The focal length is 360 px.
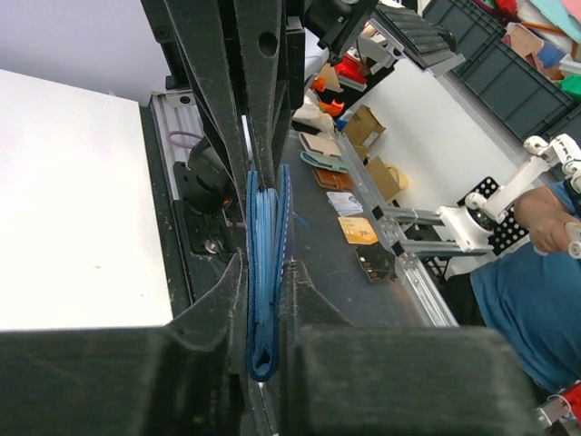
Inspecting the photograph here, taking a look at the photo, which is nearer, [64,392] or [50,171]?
[64,392]

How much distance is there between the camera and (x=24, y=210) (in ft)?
1.507

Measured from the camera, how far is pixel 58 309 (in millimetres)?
408

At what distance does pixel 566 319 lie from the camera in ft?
2.773

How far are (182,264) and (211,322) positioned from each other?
0.480 metres

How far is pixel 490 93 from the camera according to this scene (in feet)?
7.397

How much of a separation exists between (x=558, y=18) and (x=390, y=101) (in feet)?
3.805

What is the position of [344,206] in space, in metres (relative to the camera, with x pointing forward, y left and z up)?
(0.856, -0.124, 0.038)

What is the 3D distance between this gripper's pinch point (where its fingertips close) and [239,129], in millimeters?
62

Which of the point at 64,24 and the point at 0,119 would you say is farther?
the point at 64,24

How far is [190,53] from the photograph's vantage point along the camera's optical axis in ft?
0.469

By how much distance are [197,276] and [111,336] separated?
0.519m

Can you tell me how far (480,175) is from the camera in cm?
235.0

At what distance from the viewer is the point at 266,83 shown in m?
0.150

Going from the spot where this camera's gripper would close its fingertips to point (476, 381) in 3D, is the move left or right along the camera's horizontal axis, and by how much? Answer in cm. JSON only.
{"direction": "right", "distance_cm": 2.2}

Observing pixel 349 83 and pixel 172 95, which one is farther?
pixel 349 83

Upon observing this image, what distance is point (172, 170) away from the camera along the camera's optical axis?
0.642 metres

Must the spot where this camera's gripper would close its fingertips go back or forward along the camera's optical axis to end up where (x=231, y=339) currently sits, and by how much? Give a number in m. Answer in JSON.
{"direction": "back", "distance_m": 0.075}

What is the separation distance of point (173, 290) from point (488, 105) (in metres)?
2.419

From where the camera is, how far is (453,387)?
0.030m

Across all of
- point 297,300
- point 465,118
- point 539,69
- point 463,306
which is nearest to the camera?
point 297,300

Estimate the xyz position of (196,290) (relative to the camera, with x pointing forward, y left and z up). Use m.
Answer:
(0.518, 0.140, -0.099)

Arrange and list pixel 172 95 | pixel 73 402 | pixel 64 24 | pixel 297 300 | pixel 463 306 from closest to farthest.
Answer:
1. pixel 73 402
2. pixel 297 300
3. pixel 172 95
4. pixel 64 24
5. pixel 463 306

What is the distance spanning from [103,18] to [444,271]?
1096 mm

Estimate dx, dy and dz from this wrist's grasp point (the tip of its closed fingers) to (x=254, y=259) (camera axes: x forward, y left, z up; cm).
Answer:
(-2.5, 0.7, 0.6)

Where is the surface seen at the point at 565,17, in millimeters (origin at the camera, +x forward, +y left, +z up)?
(1906, -1471, 1106)

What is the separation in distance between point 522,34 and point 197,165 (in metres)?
2.417
